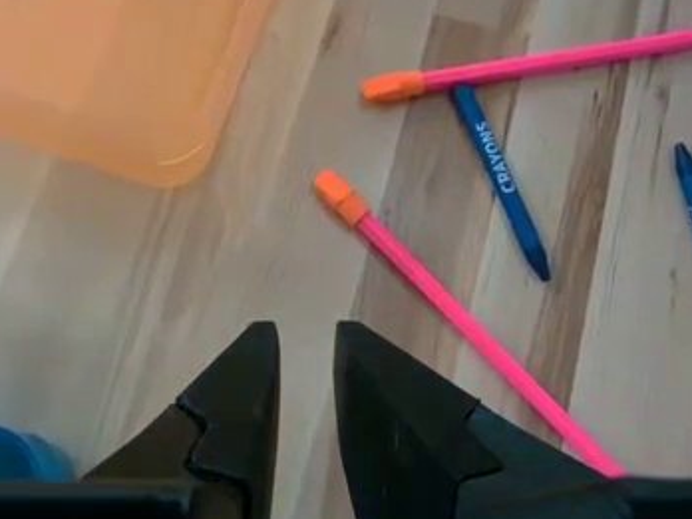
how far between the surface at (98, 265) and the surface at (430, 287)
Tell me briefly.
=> Roughly 12.9 cm.
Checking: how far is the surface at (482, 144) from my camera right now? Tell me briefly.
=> About 27.1 cm.
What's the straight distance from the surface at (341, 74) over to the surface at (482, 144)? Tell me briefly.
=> About 6.6 cm apart.
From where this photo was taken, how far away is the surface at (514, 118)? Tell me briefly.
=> About 28.0 cm.
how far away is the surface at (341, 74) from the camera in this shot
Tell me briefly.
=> Estimated at 27.5 cm.
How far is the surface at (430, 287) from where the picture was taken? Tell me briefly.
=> About 25.3 cm from the camera.
